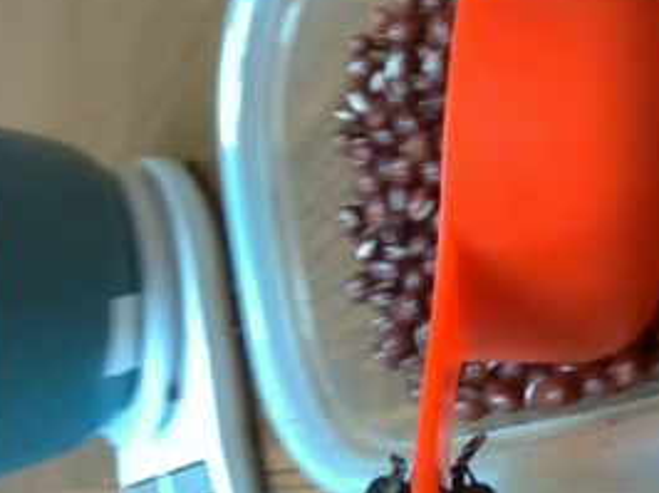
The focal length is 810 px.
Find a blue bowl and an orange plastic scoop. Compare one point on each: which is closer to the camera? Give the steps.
Blue bowl: at (38, 231), depth ≈ 31.7 cm
Orange plastic scoop: at (566, 152), depth ≈ 9.9 cm
Compare the depths: 9.9 < 31.7
Closer to the camera: orange plastic scoop
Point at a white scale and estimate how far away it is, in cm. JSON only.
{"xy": [179, 437], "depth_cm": 36.7}
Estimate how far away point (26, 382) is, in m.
0.31
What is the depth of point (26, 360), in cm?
30.7
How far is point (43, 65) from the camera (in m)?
0.73
